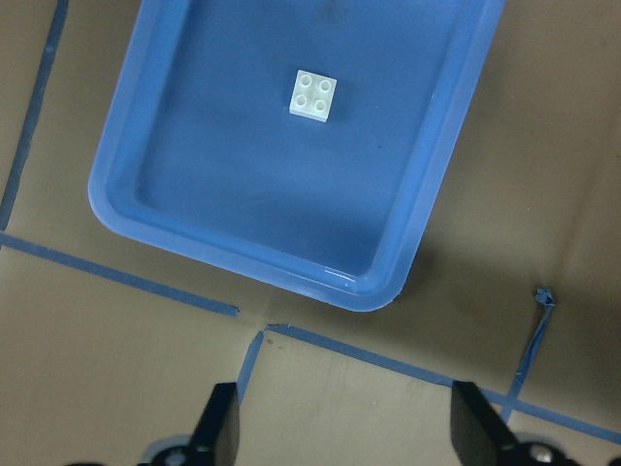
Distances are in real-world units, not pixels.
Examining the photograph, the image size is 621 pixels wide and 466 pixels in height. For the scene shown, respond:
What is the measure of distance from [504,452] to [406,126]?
1.078 ft

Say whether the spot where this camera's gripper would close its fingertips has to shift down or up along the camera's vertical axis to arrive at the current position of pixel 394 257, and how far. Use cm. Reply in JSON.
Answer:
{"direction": "up", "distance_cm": 3.6}

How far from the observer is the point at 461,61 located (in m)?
0.397

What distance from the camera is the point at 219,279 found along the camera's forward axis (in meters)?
0.418

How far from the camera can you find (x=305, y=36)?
39.1 cm

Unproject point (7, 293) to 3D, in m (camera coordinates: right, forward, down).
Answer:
(-0.285, 0.414, 0.057)

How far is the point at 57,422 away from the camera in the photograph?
1.416ft

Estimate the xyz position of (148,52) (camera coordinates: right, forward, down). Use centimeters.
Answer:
(-13.3, 35.9, -14.4)

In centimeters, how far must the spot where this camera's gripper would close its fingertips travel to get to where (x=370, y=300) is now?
21.8

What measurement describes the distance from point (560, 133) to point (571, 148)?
1.8cm

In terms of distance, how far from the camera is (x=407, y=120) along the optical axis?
40.2cm

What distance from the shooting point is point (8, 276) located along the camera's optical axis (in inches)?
16.25

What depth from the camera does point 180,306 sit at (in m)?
0.421

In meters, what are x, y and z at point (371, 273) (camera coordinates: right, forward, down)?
(0.050, 0.400, 0.037)

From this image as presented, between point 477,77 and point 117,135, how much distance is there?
11.93 inches

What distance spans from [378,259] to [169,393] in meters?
0.238

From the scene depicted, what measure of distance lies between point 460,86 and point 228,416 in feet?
1.141

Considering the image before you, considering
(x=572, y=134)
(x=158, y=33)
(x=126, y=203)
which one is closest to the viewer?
(x=158, y=33)

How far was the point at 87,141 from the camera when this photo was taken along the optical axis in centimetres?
40.1

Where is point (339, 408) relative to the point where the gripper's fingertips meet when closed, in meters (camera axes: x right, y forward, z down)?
(0.012, 0.277, 0.113)

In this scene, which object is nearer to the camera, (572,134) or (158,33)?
(158,33)

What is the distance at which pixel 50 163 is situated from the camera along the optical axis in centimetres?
40.2

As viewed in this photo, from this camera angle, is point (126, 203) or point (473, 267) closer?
point (126, 203)

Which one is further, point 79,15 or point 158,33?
point 79,15

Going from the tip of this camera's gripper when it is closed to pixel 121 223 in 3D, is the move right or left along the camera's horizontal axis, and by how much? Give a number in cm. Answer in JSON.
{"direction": "left", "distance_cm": 16.8}

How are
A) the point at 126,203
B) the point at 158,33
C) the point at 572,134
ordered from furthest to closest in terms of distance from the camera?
the point at 572,134
the point at 126,203
the point at 158,33

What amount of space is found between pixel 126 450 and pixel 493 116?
0.470m
